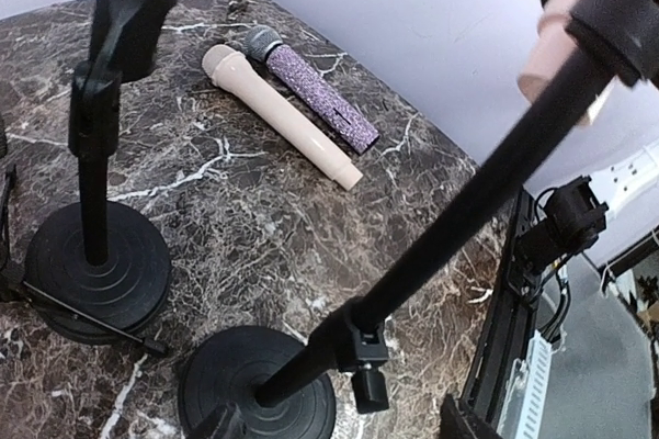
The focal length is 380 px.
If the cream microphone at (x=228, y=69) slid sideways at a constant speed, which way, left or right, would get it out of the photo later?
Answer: Right.
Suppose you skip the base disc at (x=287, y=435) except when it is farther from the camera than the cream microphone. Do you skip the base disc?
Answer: Yes.
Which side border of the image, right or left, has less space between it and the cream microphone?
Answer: Left.
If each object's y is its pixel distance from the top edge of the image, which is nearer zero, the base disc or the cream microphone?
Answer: The cream microphone.
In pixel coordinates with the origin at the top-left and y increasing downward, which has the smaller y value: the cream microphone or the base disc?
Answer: The cream microphone.
